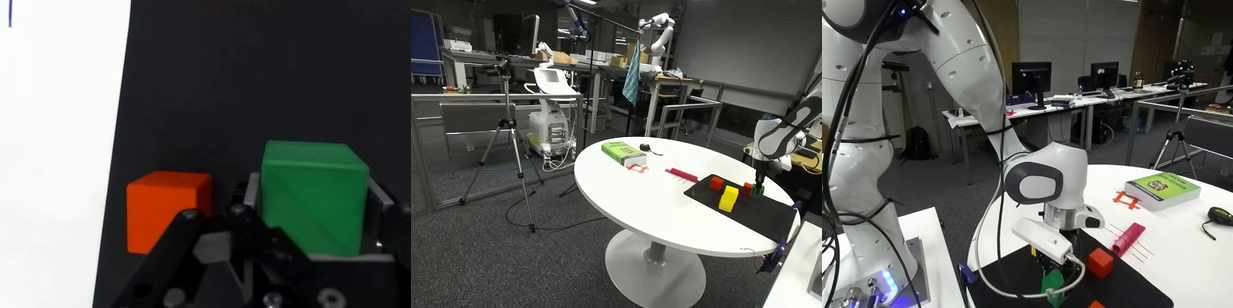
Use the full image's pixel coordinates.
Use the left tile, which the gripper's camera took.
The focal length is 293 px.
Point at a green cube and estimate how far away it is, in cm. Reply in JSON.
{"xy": [313, 205], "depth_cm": 14.4}
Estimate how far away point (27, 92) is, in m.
0.254
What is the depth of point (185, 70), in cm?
23.7
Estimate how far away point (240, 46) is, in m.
0.230
